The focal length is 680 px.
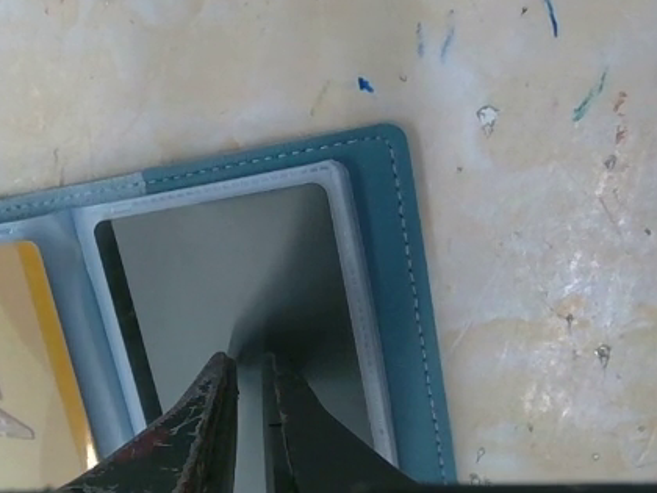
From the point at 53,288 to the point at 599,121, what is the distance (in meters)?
0.126

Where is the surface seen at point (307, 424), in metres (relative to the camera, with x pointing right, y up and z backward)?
(-0.003, -0.027, -0.100)

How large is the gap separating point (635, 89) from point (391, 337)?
7.0 centimetres

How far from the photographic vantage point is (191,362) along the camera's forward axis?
0.157 metres

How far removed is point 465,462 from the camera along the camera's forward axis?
16.0 centimetres

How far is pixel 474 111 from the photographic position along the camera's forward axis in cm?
14.2

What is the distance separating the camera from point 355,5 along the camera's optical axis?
0.460ft

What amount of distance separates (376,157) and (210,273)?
0.146 ft

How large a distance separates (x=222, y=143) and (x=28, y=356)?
0.237 ft

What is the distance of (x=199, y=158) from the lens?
152 mm

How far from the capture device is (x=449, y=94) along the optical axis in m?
0.142

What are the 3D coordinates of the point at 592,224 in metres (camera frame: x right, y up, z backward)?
(0.054, 0.004, -0.144)

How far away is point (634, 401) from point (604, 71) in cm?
7.0

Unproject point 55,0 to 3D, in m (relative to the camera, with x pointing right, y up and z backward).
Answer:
(-0.061, 0.055, -0.149)

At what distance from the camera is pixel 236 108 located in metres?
0.149

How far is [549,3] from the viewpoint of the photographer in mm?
136

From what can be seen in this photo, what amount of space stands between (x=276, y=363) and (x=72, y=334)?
2.18 inches

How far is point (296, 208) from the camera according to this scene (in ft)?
0.481
